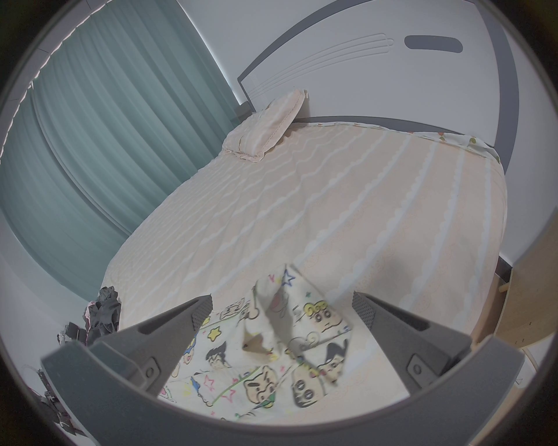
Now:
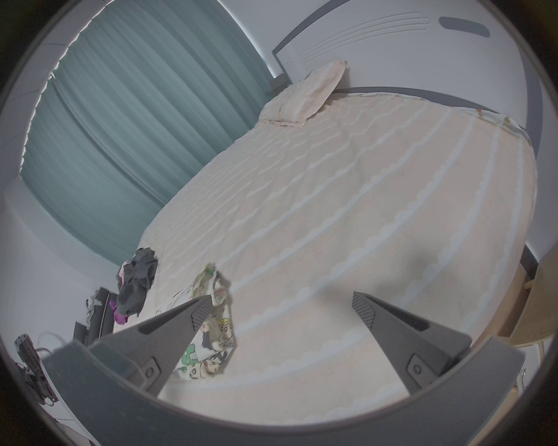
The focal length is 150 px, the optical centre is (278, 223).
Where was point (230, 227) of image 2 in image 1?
[184, 278]
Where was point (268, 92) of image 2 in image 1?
[233, 119]
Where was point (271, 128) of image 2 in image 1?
[231, 160]
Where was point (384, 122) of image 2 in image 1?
[339, 158]
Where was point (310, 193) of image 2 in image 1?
[259, 247]
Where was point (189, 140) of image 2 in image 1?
[154, 169]
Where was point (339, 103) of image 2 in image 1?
[297, 135]
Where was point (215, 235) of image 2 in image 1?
[171, 285]
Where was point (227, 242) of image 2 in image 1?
[182, 295]
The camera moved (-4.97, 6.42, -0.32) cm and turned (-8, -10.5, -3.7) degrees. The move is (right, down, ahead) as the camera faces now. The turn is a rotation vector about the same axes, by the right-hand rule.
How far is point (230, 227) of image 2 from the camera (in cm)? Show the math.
In image 1: (184, 278)
Lens distortion: too large to triangulate
Estimated depth ≈ 37.8 cm
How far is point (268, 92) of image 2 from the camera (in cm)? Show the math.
In image 1: (233, 119)
Lens distortion: too large to triangulate
Estimated depth ≈ 121.6 cm
